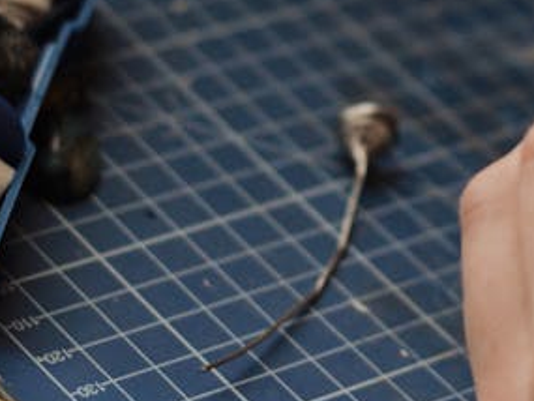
Please tell me the depth of the metal jewelry piece on mat near <362, 148> as seen from the camera. In cm, please. Tell me briefly.
Answer: 65.4 centimetres, roughly.
how far away is the spot at <137, 109> from the camera in this shot
In cm, please. Tell me briefly.
Answer: Estimated at 65.3 centimetres.
From this vantage point, how far off is the spot at <115, 310> in cm? Tell me briefly.
Answer: Somewhere near 59.4 centimetres.
Is it the spot at <523, 362> or the spot at <45, 297> that's farther from the camera? Answer in a sentence.
Answer: The spot at <45, 297> lies farther out.
